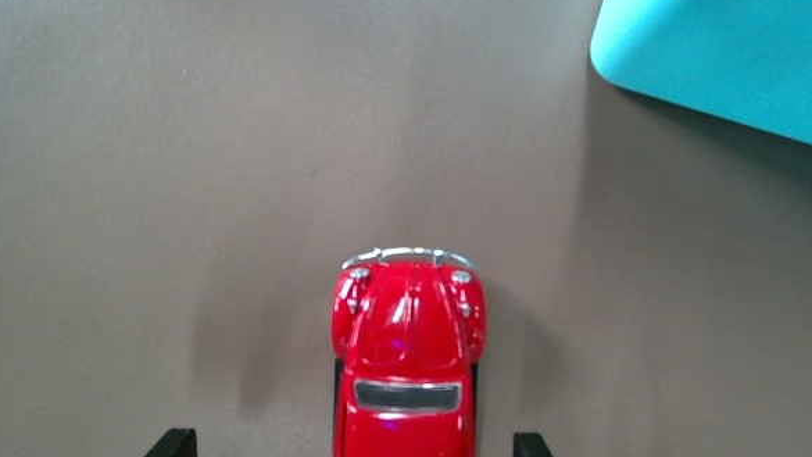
**For the gripper to distance itself from the beetle @ (406, 422), does it need to move left or right?
a) left b) right**
a)

**Up or down in the image: which way must the beetle @ (406, 422) move to reach the box @ (730, 18)?
a) down b) up**
b)

**To get to the beetle @ (406, 422) in this view, which way must the box @ (730, 18) slide, left or right?
a) left b) right**
a)

